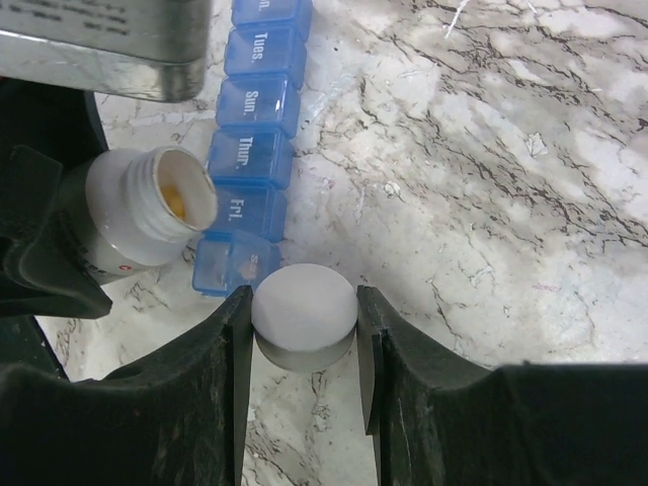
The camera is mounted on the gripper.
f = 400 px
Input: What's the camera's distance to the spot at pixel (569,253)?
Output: 7 inches
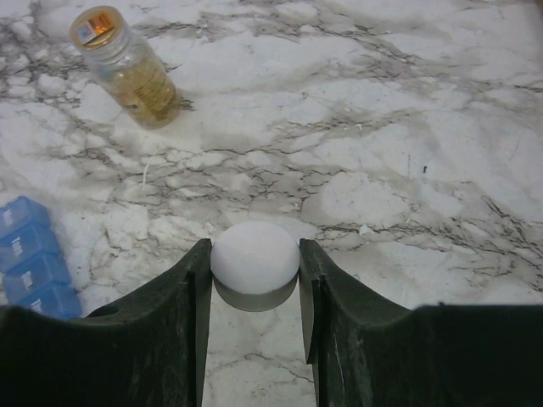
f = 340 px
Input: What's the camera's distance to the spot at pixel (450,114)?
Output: 11 inches
